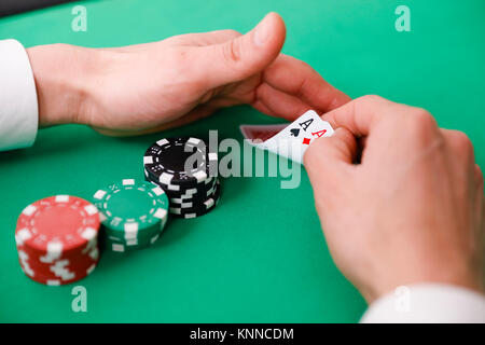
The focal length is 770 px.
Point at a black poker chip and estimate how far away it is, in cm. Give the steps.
Location: (179, 163)
Opposite edges: (143, 164), (217, 162)
Span in pixels = √((217 − 143)² + (164 − 162)²) = 74 px
Physical span ≈ 3.9 cm
Distance = focal length × physical span / span in pixels = 770 × 3.9 / 74 = 40.6 cm
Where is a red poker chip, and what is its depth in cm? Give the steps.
Location: (57, 225)
Opposite edges: (15, 232), (98, 218)
Span in pixels = √((98 − 15)² + (232 − 218)²) = 84 px
Physical span ≈ 4.0 cm
Distance = focal length × physical span / span in pixels = 770 × 4.0 / 84 = 36.7 cm
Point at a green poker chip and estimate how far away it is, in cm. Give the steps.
Location: (132, 209)
Opposite edges: (93, 203), (167, 211)
Span in pixels = √((167 − 93)² + (211 − 203)²) = 74 px
Physical span ≈ 3.8 cm
Distance = focal length × physical span / span in pixels = 770 × 3.8 / 74 = 39.5 cm
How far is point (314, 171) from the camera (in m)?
0.379
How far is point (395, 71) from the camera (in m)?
0.518
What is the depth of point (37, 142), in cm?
44.1
